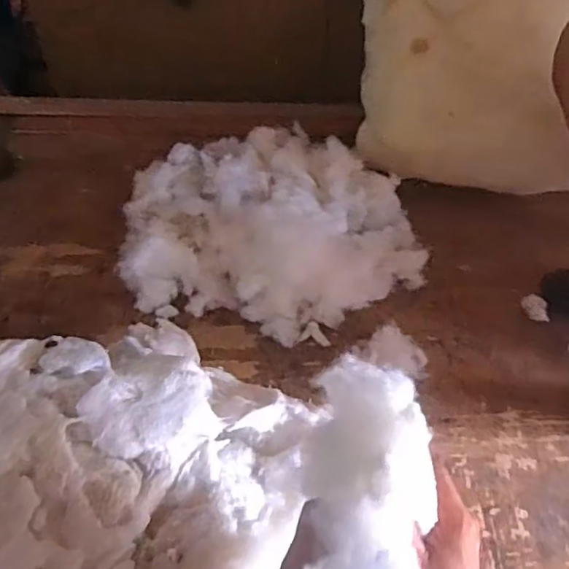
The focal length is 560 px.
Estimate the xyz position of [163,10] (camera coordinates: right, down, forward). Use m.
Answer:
(-0.244, -0.555, 1.144)

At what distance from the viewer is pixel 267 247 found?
0.80 metres

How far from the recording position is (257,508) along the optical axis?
0.62 m

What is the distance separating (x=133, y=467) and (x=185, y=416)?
3.03 inches

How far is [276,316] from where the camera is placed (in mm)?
853

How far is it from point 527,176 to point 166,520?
84.7 cm

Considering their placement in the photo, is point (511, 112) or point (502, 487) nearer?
point (502, 487)

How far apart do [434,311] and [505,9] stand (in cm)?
46.7

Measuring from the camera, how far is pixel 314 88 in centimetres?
119.7

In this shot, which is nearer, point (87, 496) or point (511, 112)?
point (87, 496)

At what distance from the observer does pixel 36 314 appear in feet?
3.08

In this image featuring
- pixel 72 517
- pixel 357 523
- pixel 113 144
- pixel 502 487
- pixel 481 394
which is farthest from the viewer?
pixel 113 144

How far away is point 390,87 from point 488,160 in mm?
222

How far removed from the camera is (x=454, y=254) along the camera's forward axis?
3.311 ft

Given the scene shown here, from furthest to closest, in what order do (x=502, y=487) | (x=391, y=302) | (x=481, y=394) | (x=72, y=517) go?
(x=391, y=302) → (x=481, y=394) → (x=502, y=487) → (x=72, y=517)

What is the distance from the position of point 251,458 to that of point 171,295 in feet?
1.08

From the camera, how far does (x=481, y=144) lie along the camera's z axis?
99.7cm

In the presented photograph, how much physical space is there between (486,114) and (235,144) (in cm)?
46.1

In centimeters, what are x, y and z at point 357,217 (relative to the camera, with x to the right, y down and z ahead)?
(12.2, -11.3, 95.2)

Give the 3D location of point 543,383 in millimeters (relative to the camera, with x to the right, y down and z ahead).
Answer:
(382, 146, 832)

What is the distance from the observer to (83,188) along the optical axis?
119.6 centimetres

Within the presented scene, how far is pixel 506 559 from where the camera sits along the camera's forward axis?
0.68 meters

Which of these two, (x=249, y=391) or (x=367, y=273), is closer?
(x=249, y=391)
